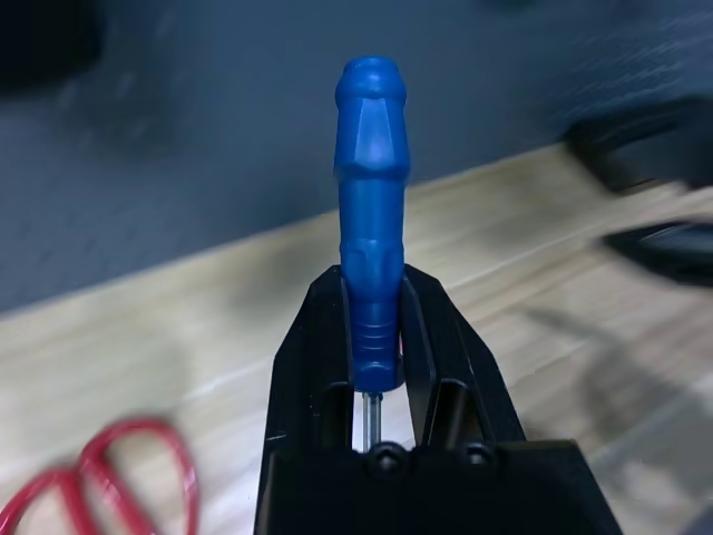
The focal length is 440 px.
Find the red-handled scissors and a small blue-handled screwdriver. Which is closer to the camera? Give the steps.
Red-handled scissors: pixel (93, 465), depth ≈ 23.0 cm
Small blue-handled screwdriver: pixel (372, 162), depth ≈ 10.9 cm
Comparison: 10.9 < 23.0
Closer: small blue-handled screwdriver
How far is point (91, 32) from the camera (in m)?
0.177
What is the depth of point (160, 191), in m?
0.256
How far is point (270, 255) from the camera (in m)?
0.324
